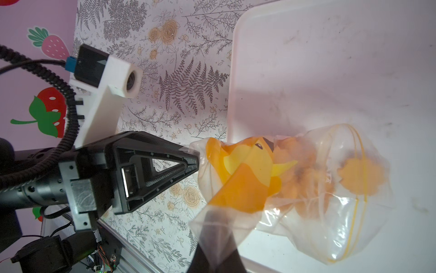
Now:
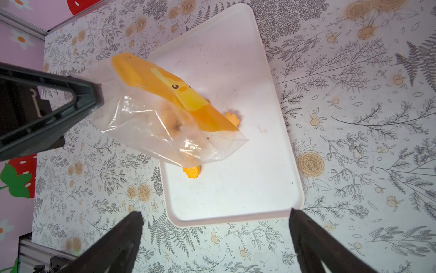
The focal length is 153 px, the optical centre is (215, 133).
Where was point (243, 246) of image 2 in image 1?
out of view
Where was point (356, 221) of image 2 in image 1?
out of view
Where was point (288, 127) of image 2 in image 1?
out of view
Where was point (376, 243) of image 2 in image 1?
out of view
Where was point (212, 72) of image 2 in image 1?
[353, 76]
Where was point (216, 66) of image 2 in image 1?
[365, 69]
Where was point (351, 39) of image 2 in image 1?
out of view
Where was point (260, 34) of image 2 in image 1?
out of view
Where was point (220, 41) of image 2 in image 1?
[392, 24]
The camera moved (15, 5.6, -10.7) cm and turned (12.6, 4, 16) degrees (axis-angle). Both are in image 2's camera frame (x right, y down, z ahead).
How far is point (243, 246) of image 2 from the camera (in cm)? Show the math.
Match in image 1: out of view, so can't triangulate
Depth ≈ 28.1 cm
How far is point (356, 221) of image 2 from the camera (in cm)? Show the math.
Match in image 1: out of view, so can't triangulate
Depth ≈ 22.7 cm
